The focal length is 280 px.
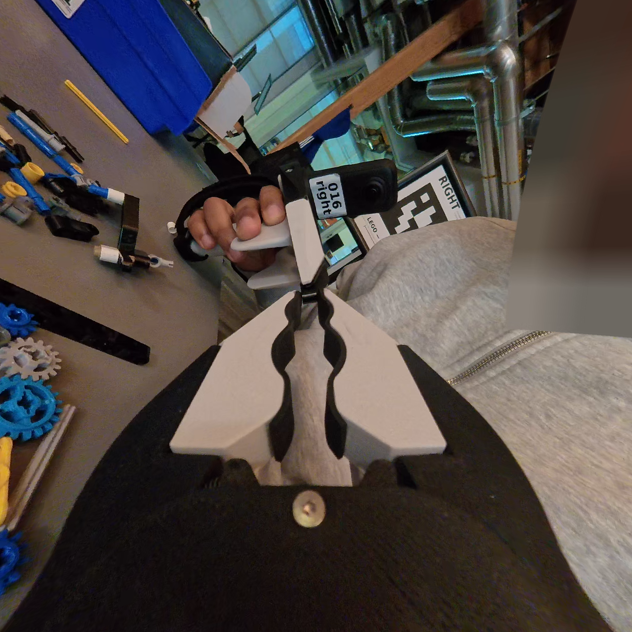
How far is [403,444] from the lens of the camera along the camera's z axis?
65 mm

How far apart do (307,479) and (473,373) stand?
144 millimetres

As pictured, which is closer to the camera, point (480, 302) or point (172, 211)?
point (480, 302)

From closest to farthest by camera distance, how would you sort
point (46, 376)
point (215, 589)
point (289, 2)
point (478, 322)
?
point (215, 589), point (46, 376), point (478, 322), point (289, 2)

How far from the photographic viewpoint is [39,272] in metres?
0.12

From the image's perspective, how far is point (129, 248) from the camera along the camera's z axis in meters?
0.17

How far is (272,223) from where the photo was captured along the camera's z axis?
0.644ft

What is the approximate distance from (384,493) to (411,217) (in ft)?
2.69

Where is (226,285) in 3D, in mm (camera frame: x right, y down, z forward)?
(-101, -35, 315)

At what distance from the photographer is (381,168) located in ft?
0.81

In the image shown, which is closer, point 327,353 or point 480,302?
point 327,353

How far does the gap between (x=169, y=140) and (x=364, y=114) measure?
5.41 meters

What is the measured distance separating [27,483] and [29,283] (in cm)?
8.2

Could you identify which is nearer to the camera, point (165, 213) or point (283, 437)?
point (283, 437)

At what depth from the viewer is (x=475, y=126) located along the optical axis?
265.6cm

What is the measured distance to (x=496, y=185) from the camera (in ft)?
8.63

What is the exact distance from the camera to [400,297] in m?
0.28

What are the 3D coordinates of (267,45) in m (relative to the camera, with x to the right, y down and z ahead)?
(-0.837, -4.747, 4.940)

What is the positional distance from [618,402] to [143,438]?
24.3 cm

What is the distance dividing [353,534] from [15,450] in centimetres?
10.5

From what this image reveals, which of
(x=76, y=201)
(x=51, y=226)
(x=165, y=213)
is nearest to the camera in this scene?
(x=51, y=226)

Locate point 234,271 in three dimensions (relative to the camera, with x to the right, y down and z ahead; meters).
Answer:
(-0.106, -0.057, 0.363)

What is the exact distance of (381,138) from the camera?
464.0 cm
